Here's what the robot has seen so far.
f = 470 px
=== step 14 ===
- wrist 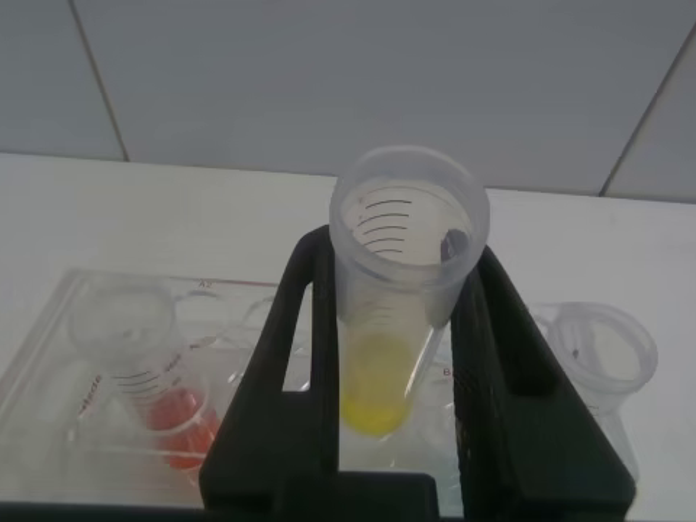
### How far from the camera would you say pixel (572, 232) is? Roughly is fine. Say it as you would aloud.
thirty-six centimetres

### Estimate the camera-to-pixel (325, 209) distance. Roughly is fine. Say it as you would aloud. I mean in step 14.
thirty-seven centimetres

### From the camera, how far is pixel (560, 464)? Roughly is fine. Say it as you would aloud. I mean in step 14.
seven centimetres

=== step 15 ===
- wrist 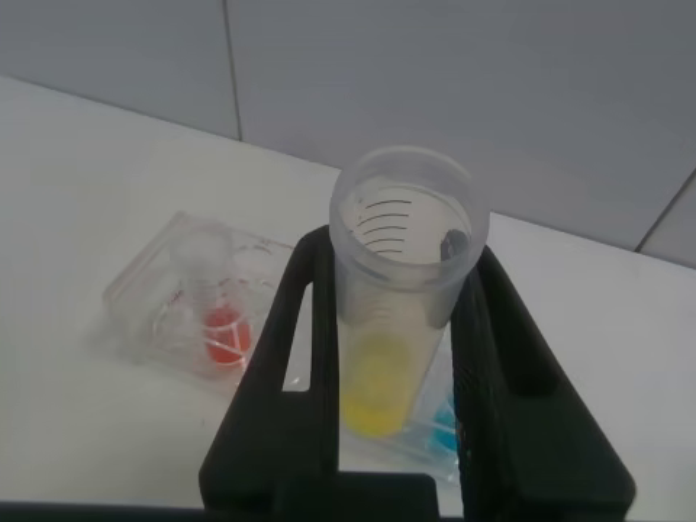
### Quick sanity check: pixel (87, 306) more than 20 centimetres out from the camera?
yep

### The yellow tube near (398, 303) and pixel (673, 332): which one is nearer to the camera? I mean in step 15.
the yellow tube near (398, 303)

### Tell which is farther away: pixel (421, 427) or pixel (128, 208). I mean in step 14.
pixel (128, 208)

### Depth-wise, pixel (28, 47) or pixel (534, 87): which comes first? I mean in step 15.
pixel (534, 87)

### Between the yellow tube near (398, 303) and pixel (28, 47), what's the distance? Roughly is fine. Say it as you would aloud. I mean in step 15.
fifty-nine centimetres

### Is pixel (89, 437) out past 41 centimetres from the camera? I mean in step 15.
nope

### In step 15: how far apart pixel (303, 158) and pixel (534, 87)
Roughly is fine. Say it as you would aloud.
twenty-three centimetres

